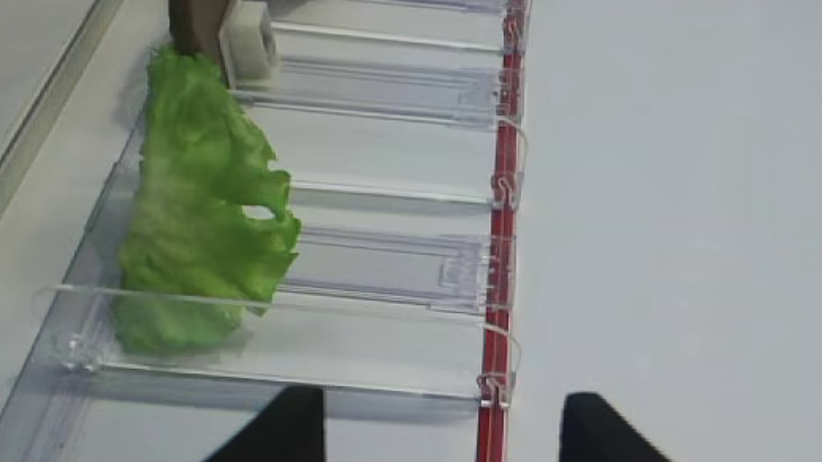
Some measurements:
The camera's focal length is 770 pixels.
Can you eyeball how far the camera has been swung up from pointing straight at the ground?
Approx. 39 deg

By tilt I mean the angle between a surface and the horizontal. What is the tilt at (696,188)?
Approx. 0 deg

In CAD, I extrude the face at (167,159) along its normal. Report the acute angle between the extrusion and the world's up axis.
Approx. 51 deg

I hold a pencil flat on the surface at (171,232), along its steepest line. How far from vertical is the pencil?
Approx. 33 deg

